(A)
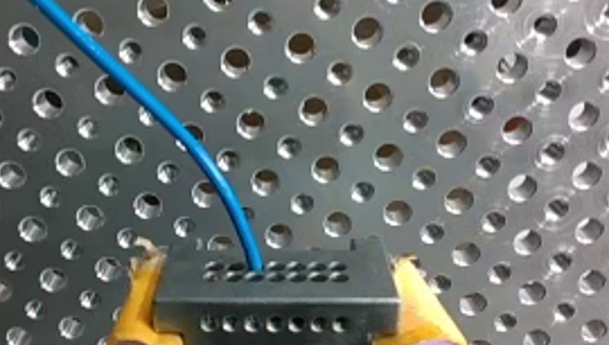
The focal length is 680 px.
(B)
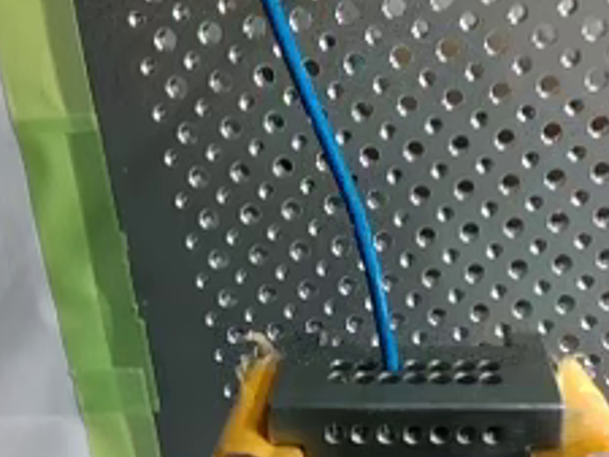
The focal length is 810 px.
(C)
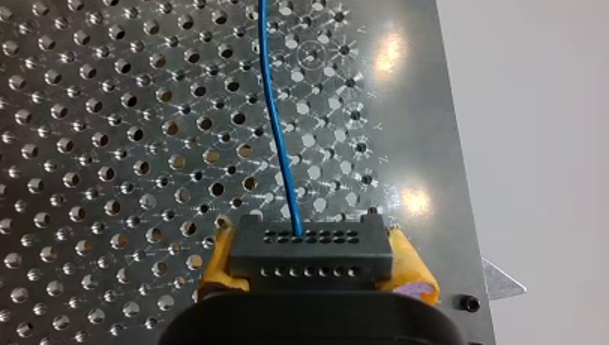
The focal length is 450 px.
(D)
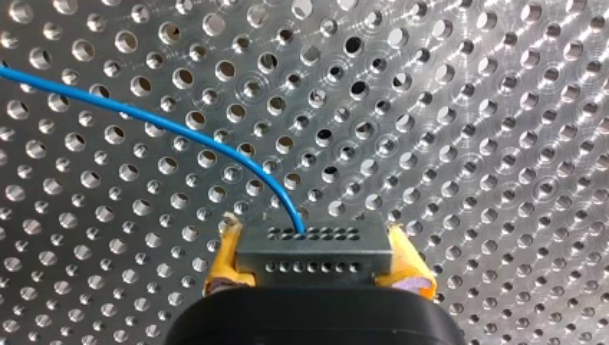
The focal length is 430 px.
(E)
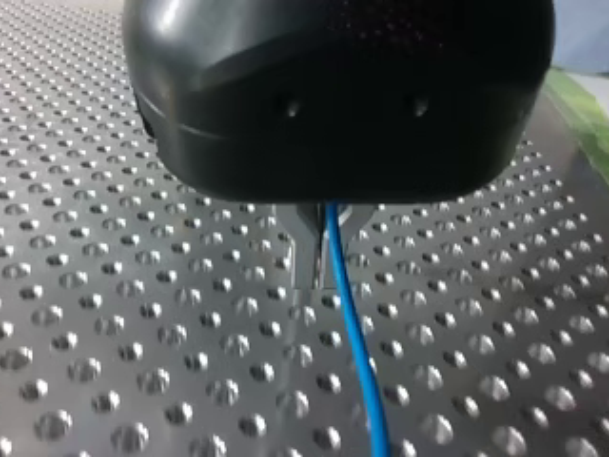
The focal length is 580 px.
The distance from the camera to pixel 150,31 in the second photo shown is 36.3 centimeters.
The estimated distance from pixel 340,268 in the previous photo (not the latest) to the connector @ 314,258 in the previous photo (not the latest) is 0.9 centimeters.
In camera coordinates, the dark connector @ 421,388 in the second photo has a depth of 11.9 centimeters.
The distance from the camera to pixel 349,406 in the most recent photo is 16.2 centimeters.
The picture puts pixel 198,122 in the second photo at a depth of 37.1 centimeters.
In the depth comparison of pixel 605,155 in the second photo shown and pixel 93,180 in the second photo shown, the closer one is pixel 605,155 in the second photo shown.
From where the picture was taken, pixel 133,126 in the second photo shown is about 37.8 centimeters away.
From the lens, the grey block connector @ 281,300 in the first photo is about 11.7 centimeters away.
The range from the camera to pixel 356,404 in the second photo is 11.7 centimeters.
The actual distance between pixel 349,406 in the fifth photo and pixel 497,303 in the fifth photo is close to 8.3 centimeters.
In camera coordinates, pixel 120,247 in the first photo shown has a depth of 22.4 centimeters.
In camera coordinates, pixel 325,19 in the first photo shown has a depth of 20.0 centimeters.
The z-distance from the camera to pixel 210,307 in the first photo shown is 11.6 centimeters.
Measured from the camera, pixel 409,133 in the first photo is 21.4 centimeters away.
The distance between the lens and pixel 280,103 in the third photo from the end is 27.2 centimeters.
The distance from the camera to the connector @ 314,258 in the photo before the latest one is 12.0 centimeters.
